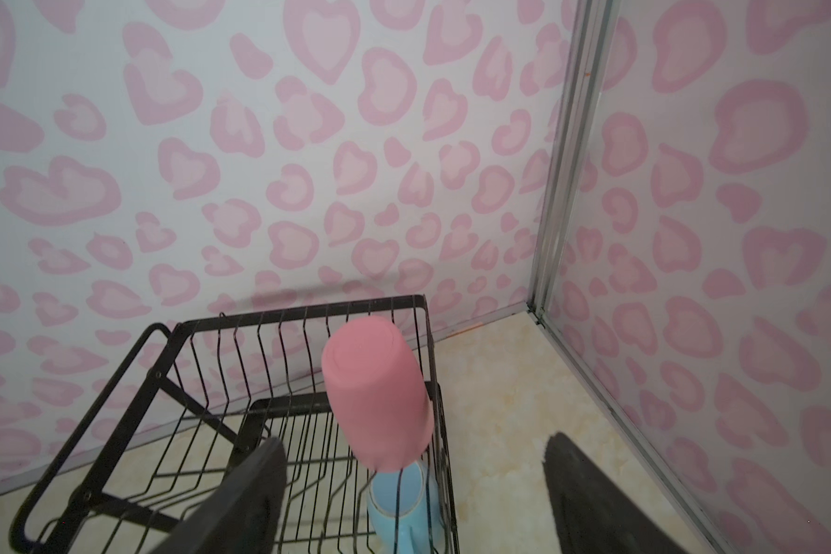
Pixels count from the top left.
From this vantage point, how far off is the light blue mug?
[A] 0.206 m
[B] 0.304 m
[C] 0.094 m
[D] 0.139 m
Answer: B
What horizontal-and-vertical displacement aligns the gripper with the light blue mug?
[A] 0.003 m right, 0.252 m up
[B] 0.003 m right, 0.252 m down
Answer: B
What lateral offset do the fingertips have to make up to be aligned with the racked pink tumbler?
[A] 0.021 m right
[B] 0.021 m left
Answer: B
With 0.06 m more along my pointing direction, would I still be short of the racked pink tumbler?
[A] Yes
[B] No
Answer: A
